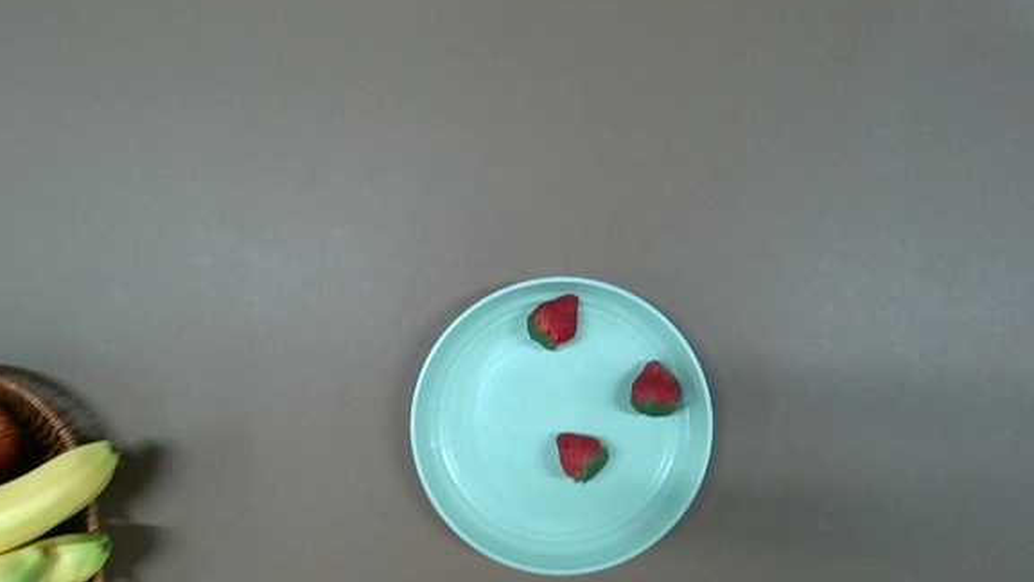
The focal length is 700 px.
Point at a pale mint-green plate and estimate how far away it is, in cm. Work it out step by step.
Location: (492, 399)
Edges: (411, 425), (711, 425)
Apparent size = 711 − 411 = 300 px
Real size ≈ 19.8 cm
Depth = focal length × real size / apparent size = 700 × 19.8 / 300 = 46.2 cm
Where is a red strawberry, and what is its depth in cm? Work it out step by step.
Location: (553, 324)
Edges: (553, 299), (553, 349)
Apparent size = 349 − 299 = 50 px
Real size ≈ 3.3 cm
Depth = focal length × real size / apparent size = 700 × 3.3 / 50 = 46.2 cm
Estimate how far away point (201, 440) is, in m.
0.505
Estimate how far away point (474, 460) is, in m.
0.487
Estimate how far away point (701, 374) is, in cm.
44.9
